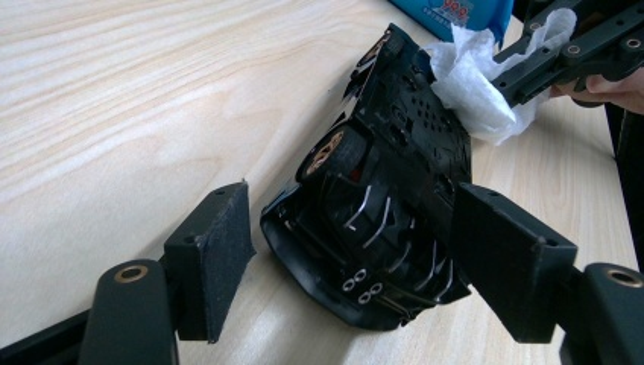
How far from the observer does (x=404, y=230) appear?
86mm

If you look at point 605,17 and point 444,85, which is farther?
point 605,17

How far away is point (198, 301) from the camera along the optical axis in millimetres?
65

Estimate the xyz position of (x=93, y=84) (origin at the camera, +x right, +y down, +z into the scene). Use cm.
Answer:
(-8.4, -3.6, 12.1)

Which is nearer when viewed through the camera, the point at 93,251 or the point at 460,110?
the point at 93,251

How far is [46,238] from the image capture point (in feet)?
0.296

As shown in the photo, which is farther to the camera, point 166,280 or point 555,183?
point 555,183

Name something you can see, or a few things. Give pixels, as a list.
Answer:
- blue wipes pack (467, 14)

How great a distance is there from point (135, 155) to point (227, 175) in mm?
31

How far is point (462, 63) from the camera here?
0.470ft

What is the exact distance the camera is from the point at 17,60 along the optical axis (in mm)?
114

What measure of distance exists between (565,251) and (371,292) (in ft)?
0.149

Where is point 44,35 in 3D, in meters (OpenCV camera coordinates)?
(-0.105, -0.055, 0.124)

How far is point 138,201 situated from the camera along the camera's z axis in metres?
0.106

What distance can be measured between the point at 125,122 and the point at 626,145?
396 millimetres

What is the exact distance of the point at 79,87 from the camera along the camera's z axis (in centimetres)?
11.9

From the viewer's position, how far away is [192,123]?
0.130 meters

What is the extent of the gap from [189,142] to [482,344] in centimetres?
14.0
